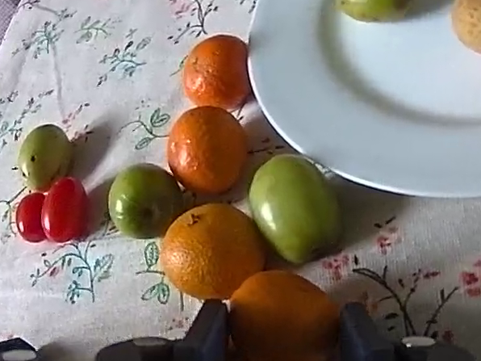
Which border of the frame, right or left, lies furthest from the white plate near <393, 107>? Left.
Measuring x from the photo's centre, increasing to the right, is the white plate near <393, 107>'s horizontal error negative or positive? Positive.
